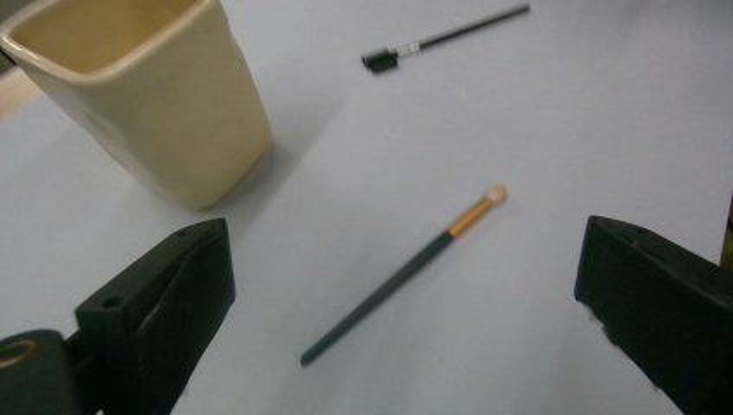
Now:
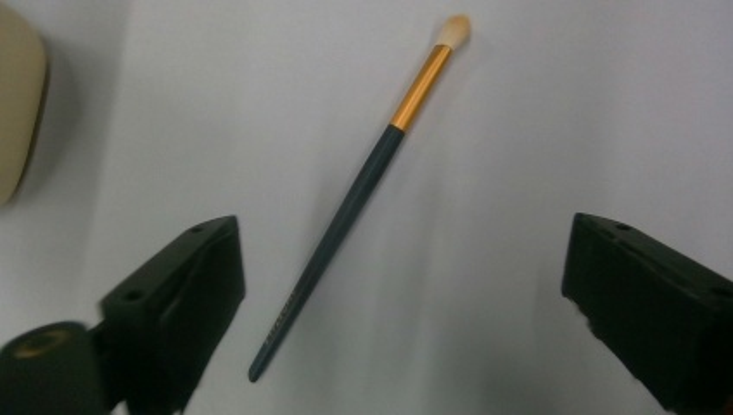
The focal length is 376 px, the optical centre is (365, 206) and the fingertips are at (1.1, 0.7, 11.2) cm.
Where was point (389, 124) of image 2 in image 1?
[445, 230]
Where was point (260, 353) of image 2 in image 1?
[314, 346]
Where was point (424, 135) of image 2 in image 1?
[466, 245]
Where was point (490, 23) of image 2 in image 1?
[521, 194]
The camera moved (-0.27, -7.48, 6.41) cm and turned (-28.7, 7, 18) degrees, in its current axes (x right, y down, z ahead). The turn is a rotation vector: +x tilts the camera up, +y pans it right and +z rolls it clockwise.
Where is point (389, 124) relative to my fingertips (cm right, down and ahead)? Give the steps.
Same point in image 1: (445, 230)
Lens distortion: small
With the camera's turn undone = (445, 230) rotated by (28.7, -7, -18) degrees = (376, 13)
Parallax in y = 13 - 124 = -111 px
Pixels from centre = 13 - 206 = -193 px
Depth = (focal length × move down - pixels from centre × move ahead) / parallax = (376 × (-7.48) - (-193) × 6.41) / (-111) = (-2812.48 - (-1237.13)) / (-111) = -1575.35 / (-111) = 14.2 cm
Right of the camera = (x - centre x) × depth / focal length = (389 - 365) × 14.2 / 376 = 0.9 cm
Down from the camera = (y - centre y) × depth / focal length = (124 - 206) × 14.2 / 376 = -3.1 cm
Offset = (right, down, depth) - fingertips = (0.9, -3.1, 14.2) - (1.1, 0.7, 11.2) = (-0.2, -3.8, 3.0) cm
Between the fingers? no
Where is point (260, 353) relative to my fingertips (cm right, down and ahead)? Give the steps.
Same point in image 1: (314, 346)
Lens distortion: small
With the camera's turn undone = (314, 346) rotated by (28.7, -7, -18) degrees = (286, 170)
Parallax in y = 170 - 353 = -183 px
Pixels from centre = 170 - 206 = -36 px
Depth = (focal length × move down - pixels from centre × move ahead) / parallax = (376 × (-7.48) - (-36) × 6.41) / (-183) = (-2812.48 - (-230.76)) / (-183) = -2581.72 / (-183) = 14.1 cm
Right of the camera = (x - centre x) × depth / focal length = (260 - 365) × 14.1 / 376 = -3.9 cm
Down from the camera = (y - centre y) × depth / focal length = (353 - 206) × 14.1 / 376 = 5.5 cm
Offset = (right, down, depth) - fingertips = (-3.9, 5.5, 14.1) - (1.1, 0.7, 11.2) = (-5.0, 4.8, 2.9) cm
Between the fingers? no
